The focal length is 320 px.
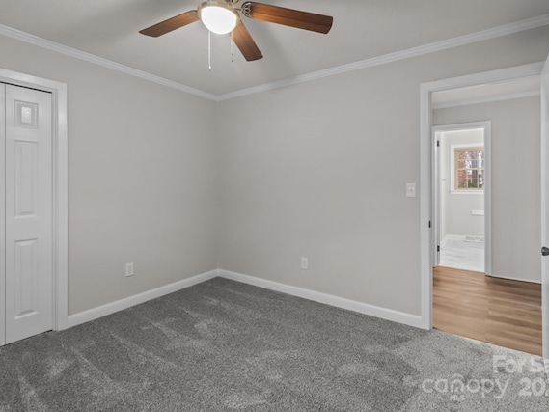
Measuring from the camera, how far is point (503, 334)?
265 cm

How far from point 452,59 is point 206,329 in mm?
3076

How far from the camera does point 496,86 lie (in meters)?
3.88

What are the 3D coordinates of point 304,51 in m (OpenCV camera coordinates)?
(0.27, -1.37, 2.83)

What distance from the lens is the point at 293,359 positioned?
90.5 inches

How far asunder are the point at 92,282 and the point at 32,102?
1628 millimetres

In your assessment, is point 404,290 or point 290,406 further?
point 404,290

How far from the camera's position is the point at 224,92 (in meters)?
4.04

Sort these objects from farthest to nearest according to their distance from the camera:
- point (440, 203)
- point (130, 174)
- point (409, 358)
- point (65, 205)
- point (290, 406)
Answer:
point (440, 203), point (130, 174), point (65, 205), point (409, 358), point (290, 406)

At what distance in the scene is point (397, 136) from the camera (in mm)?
2886

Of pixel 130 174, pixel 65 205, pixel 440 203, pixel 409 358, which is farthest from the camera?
pixel 440 203

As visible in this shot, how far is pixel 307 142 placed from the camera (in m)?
3.48

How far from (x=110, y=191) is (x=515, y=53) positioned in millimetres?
3656

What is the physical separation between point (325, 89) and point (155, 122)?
187 cm

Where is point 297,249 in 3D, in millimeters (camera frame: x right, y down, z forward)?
(266, 493, 3630)

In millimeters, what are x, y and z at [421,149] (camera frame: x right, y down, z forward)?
(1273, -493, 2741)

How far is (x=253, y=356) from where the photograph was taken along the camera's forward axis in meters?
2.35

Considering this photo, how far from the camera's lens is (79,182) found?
294 centimetres

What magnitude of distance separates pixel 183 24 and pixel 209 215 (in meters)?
2.64

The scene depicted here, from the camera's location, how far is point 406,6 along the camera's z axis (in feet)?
6.88

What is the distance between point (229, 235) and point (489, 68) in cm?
326

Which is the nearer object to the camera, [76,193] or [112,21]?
[112,21]

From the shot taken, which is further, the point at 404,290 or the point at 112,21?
the point at 404,290
